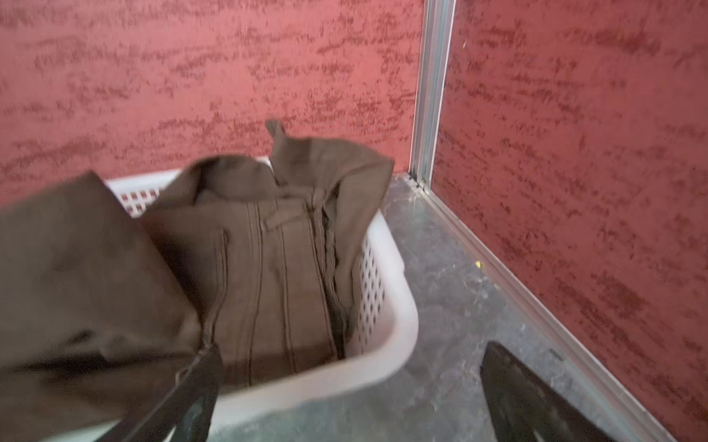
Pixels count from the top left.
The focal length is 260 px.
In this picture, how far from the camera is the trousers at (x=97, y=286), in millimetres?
Approximately 163 millimetres.
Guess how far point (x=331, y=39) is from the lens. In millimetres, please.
Depth: 365 millimetres.
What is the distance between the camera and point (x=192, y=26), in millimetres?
About 307 millimetres.
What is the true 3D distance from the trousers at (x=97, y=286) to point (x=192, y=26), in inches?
Around 11.8 inches.
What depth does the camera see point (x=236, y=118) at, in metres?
About 0.382 metres from the camera.
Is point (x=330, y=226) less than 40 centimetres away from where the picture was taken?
yes
